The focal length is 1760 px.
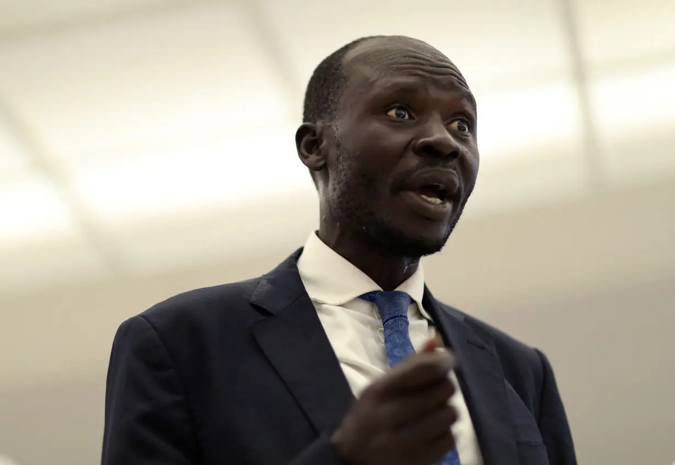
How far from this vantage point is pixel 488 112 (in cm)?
590

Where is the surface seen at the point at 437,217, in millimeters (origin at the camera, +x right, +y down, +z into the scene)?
(169, -24, 2969)

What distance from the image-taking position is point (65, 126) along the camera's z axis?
5.89 m

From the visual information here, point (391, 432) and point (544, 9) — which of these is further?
point (544, 9)

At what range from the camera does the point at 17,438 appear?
5.76 meters

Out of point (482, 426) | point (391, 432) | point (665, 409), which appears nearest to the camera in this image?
point (391, 432)

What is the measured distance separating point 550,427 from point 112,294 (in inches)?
113

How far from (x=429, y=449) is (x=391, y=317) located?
85 cm

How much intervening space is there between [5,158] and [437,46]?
152 cm

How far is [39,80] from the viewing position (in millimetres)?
5875

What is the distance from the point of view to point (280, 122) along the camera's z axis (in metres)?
5.91

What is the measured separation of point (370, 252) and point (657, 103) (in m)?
2.95

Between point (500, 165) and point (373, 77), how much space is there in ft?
9.05

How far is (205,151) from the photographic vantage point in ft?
19.3

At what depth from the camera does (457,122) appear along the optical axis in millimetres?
3197

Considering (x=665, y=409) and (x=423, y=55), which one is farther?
(x=665, y=409)

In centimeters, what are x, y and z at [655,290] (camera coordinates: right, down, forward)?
(104, 19, 575)

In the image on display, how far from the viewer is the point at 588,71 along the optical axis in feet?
19.4

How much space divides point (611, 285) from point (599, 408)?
43 cm

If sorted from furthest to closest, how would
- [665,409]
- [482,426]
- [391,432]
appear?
[665,409] > [482,426] > [391,432]

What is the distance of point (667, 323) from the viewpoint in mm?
5672

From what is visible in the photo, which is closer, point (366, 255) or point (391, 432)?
point (391, 432)

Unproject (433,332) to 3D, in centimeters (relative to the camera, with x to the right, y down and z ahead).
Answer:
(18, 18, 323)
